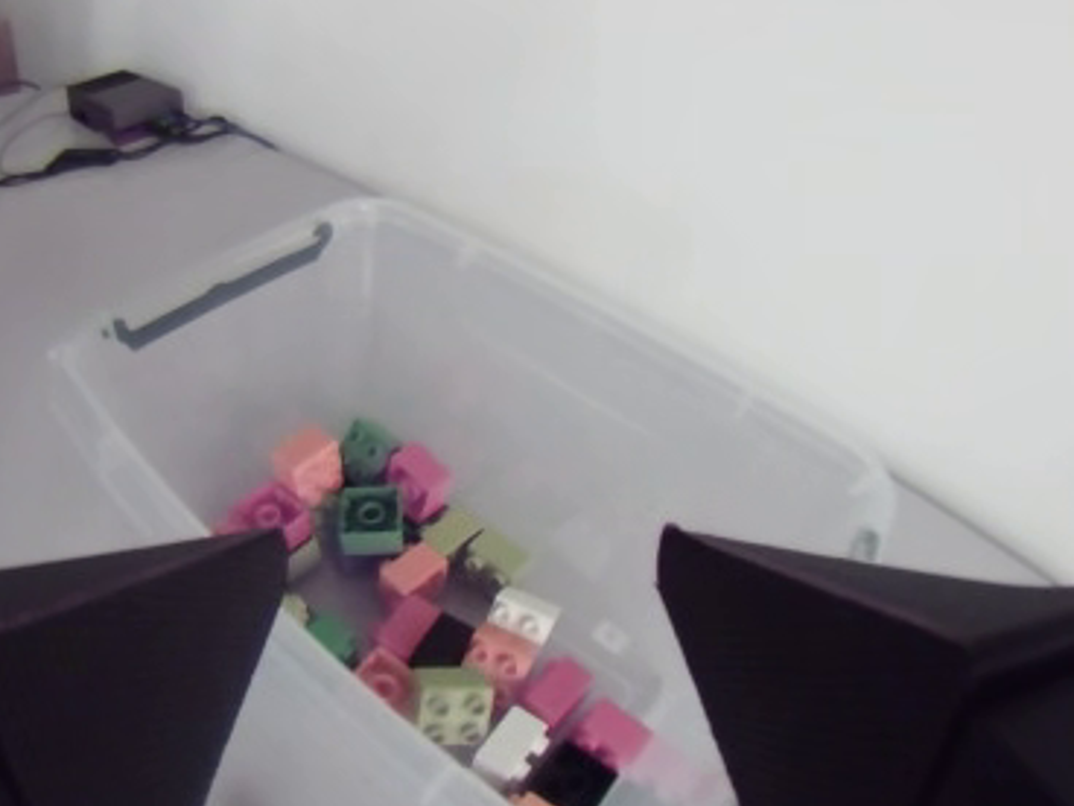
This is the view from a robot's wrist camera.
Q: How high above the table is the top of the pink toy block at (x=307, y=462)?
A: Approx. 6.7 cm
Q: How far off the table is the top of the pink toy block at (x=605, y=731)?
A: Approx. 3.6 cm
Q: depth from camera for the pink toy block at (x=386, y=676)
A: Approx. 28.5 cm
